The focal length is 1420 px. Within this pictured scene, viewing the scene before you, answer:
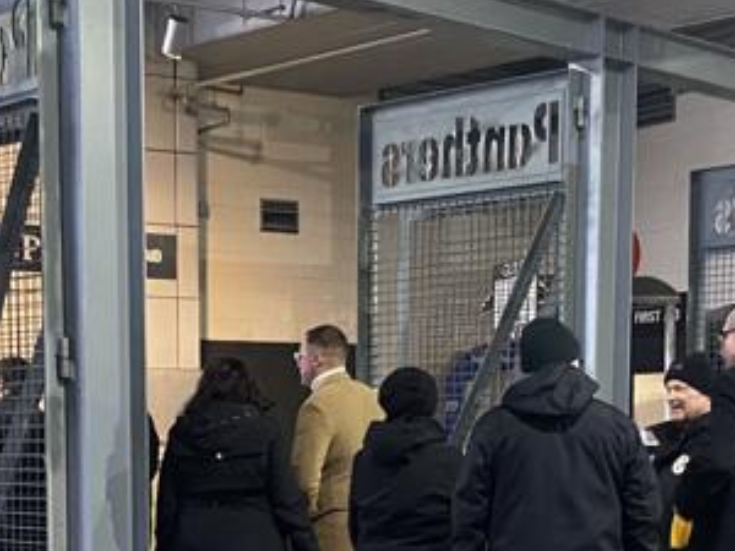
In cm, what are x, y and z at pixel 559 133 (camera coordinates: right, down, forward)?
(90, -67, 715)

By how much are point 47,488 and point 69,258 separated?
0.83 meters

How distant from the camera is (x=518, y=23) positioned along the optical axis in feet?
22.4

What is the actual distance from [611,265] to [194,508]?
9.28 ft

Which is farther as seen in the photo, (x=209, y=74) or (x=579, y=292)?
(x=209, y=74)

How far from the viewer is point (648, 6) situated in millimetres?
10915

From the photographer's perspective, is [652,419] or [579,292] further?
[652,419]

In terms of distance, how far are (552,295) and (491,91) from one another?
106 centimetres

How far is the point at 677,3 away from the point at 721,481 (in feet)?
22.4

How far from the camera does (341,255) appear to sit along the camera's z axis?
13320 mm

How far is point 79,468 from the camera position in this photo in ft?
16.1

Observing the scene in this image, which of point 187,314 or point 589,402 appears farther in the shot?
point 187,314

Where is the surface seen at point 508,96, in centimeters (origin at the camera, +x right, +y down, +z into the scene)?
(67, -87, 732)

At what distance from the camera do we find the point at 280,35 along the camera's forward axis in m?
11.1

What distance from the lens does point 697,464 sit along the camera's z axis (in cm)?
463

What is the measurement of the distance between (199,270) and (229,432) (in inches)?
283

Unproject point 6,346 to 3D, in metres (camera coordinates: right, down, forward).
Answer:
(-1.35, 0.26, 5.23)

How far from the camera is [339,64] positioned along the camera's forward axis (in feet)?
40.0

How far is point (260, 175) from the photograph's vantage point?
12783 mm

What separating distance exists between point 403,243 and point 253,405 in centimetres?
265

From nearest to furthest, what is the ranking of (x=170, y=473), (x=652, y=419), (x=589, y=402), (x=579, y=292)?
(x=589, y=402) → (x=170, y=473) → (x=579, y=292) → (x=652, y=419)

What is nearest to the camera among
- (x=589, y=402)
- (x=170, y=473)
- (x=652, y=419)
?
(x=589, y=402)

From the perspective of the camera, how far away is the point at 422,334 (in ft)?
24.9
